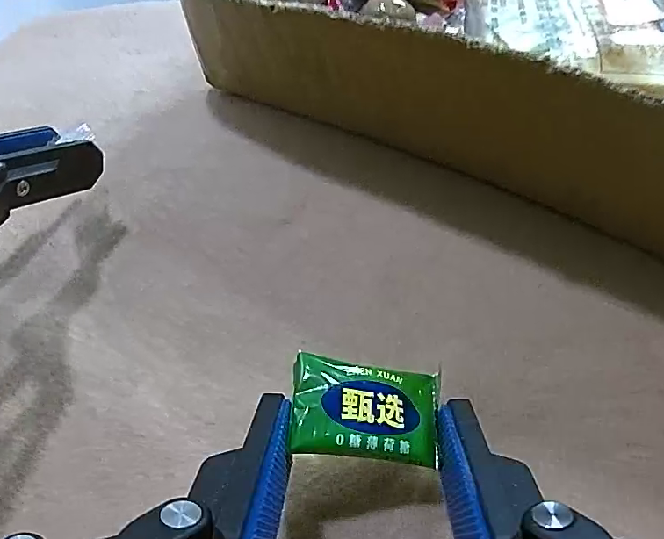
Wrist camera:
Looking at this photo, what's the depth of the green mint packet located at (367, 411)?

11.9 cm.

From where the camera stands, is point (572, 39) or point (437, 424) closer?

Point (437, 424).

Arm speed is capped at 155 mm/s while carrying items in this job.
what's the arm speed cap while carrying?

The cap is 155 mm/s while carrying items.

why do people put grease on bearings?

Grease cuts friction and wear between the moving parts.

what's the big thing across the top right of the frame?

an open cardboard box

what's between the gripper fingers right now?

a small green candy packet

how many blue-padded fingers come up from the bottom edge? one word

Two

